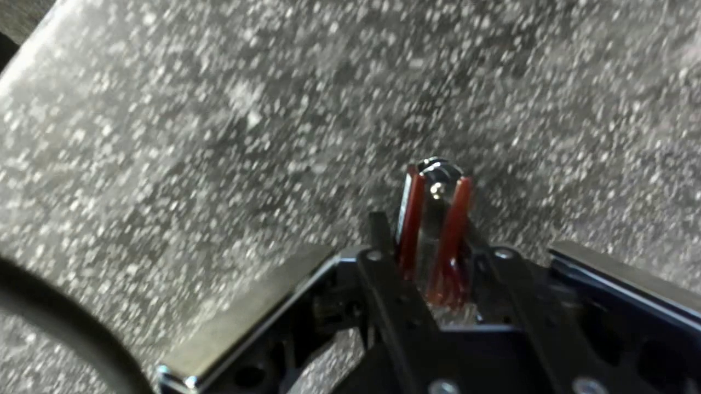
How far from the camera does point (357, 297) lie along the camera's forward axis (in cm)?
11.8

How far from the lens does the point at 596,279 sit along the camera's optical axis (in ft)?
0.373

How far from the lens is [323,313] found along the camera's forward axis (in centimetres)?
10.3

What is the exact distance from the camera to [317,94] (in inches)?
6.20

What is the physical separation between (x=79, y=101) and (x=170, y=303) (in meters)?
0.093

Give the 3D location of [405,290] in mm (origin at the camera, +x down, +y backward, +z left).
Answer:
(24, -103, -14)

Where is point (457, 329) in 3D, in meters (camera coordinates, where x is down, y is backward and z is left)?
(0.030, -0.092, -0.024)

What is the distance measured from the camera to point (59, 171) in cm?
14.9

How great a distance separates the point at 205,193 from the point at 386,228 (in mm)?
76

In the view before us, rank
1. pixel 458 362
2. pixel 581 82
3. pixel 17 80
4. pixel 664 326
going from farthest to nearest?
pixel 581 82
pixel 17 80
pixel 664 326
pixel 458 362

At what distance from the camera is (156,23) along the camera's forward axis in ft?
0.446

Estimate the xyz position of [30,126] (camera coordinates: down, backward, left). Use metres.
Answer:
(-0.025, -0.141, 0.113)

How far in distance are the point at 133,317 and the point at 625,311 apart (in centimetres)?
18.8

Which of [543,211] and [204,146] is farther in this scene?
[543,211]

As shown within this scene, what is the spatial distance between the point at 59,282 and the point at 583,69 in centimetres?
24.2

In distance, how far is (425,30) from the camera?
6.13 inches

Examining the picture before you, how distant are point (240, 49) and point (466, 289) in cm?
11.6

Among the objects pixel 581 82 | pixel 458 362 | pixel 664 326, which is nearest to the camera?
pixel 458 362

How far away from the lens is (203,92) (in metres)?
0.148

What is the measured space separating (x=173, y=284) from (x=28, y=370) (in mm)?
73

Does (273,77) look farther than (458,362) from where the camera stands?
Yes

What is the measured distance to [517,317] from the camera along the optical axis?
93 mm

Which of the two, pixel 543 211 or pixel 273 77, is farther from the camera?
pixel 543 211
